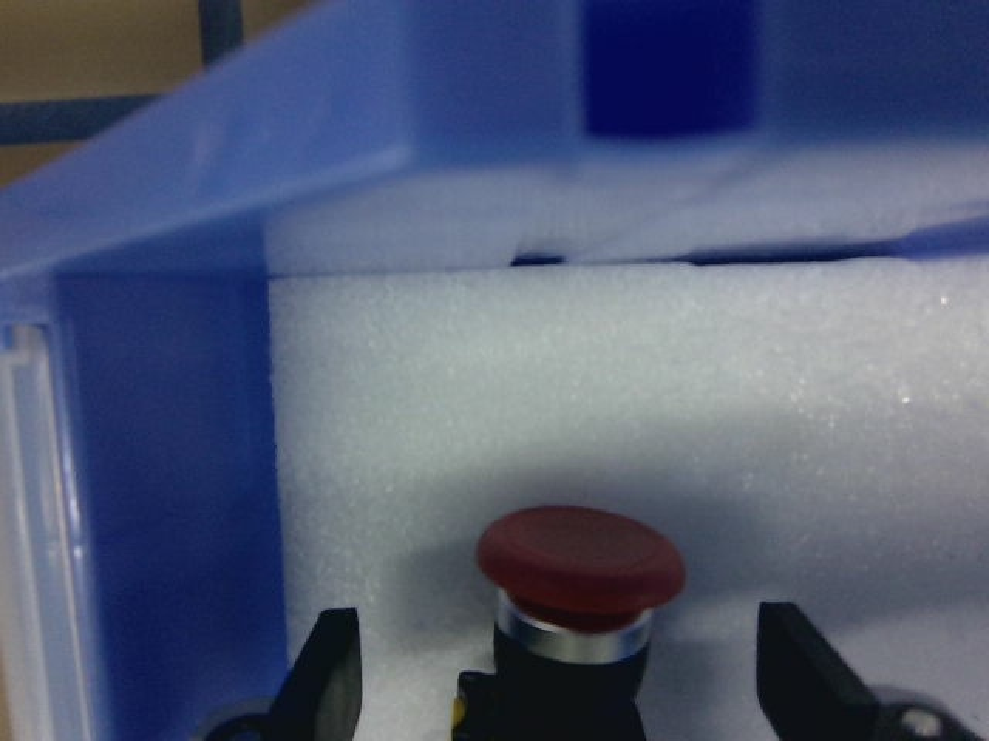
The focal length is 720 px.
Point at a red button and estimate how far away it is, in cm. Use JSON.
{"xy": [578, 567], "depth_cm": 12.8}
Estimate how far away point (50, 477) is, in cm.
11.5
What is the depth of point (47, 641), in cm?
11.8
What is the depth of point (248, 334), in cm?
14.9
